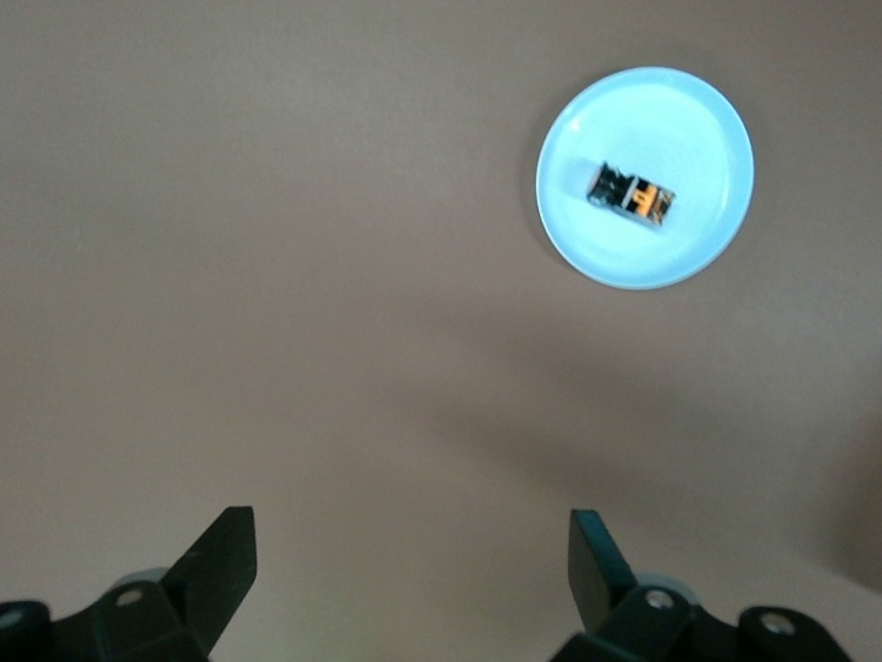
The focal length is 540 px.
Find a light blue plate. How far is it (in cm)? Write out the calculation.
Location: (656, 123)
Edges: (644, 68), (644, 288)
Size in the image = 288 - 68 = 220 px
Actual size ≈ 18.8 cm
Depth = focal length × actual size / size in the image = 540 × 18.8 / 220 = 46.1 cm
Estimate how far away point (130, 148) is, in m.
0.510
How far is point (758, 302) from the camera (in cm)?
49.6
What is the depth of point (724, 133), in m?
0.458
